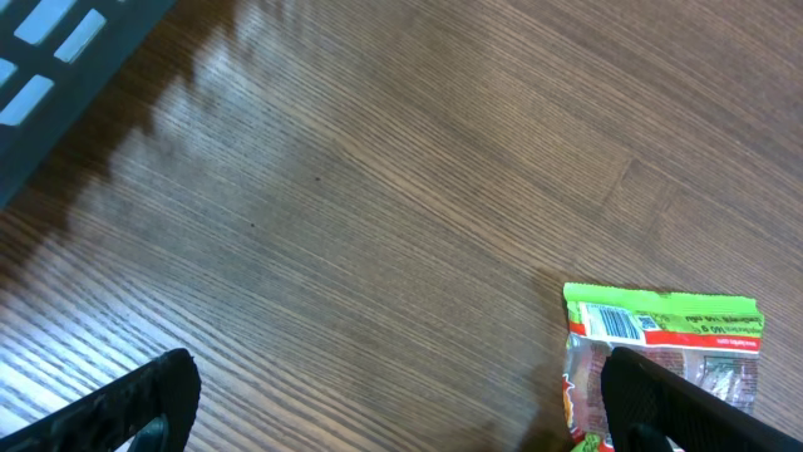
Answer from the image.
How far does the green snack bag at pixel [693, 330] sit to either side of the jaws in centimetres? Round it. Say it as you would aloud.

Nineteen centimetres to the right.

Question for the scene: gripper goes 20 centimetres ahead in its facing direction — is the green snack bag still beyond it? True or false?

False.

